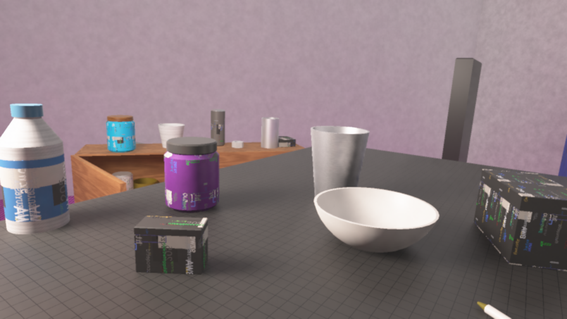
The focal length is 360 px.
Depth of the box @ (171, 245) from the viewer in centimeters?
33.0
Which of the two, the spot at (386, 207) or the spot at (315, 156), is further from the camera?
spot at (315, 156)
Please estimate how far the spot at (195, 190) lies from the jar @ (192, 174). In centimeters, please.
2.4
